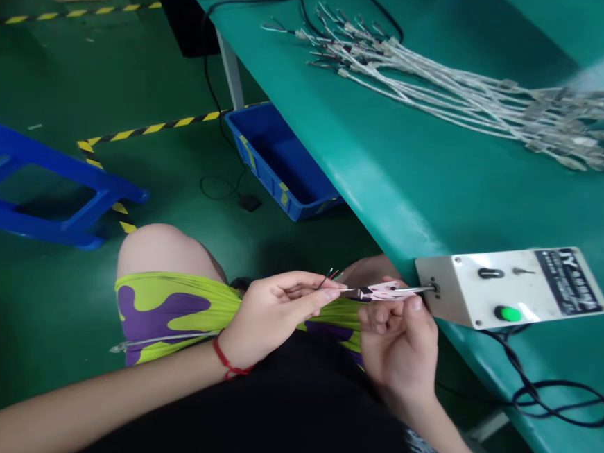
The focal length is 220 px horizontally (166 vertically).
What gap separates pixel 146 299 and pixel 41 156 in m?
0.741

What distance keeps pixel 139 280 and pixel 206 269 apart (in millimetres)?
118

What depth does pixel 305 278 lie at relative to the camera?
0.236 meters

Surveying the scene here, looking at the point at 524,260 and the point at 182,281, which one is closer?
the point at 524,260

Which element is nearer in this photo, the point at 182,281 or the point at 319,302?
the point at 319,302

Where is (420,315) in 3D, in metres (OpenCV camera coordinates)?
(0.117, 0.116, 0.212)

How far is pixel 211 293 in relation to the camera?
407 mm

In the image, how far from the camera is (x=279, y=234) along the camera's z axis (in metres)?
1.023

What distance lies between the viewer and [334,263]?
101.7 centimetres

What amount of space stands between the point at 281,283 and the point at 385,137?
1.017 ft

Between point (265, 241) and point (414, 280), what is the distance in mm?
815

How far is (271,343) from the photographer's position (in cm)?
20.3

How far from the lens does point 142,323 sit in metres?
0.361

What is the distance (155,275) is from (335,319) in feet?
1.170

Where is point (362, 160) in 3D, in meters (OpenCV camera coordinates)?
(0.085, -0.123, 0.310)

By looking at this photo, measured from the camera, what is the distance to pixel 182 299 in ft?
1.253

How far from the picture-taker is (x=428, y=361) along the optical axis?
201 mm

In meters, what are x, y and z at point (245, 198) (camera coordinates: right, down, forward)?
(-0.263, -0.176, 1.022)

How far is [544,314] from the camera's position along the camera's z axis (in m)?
0.213

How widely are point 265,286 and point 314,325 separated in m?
0.262
